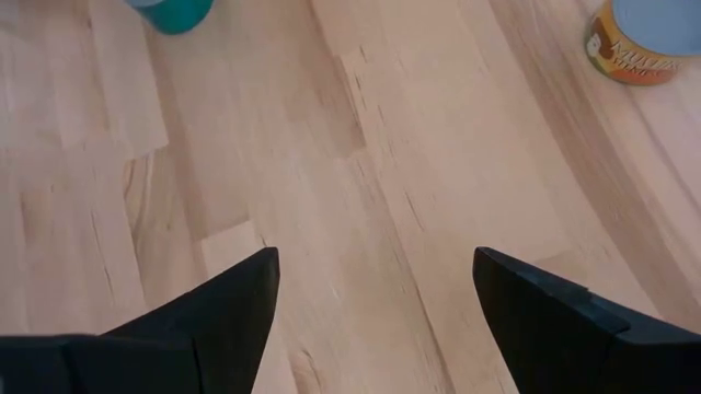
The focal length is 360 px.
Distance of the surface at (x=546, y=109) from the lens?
The camera is 224 millimeters from the surface at (x=546, y=109).
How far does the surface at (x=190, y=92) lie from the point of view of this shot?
Roughly 275 millimeters.
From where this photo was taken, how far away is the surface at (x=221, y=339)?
About 68 millimeters.
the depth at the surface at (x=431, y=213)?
Approximately 226 millimeters.
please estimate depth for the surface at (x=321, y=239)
Roughly 236 millimeters.
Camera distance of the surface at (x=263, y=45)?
It's about 270 millimeters away.
